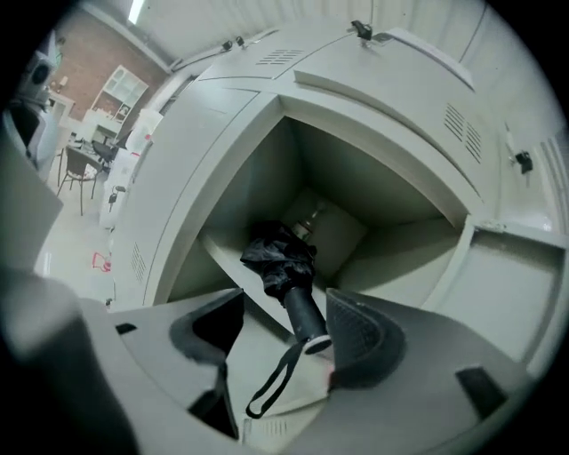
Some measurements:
Give me the range from the camera to the surface at (257, 315). Roughly is fine. Reply in plain English.
Around 0.39 meters.

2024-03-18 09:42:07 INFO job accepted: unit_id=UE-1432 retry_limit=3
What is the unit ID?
UE-1432

Compare the black folded fabric umbrella at (283, 267) with the pale grey metal locker at (391, 200): which one is closer to the camera? Reply in plain English.
Going with the black folded fabric umbrella.

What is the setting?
An office-like room with metal lockers

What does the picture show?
A gripper's two fingers are around the handle of a folded black umbrella at an open grey metal locker, with a chair and desks in the background.

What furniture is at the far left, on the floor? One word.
Chair

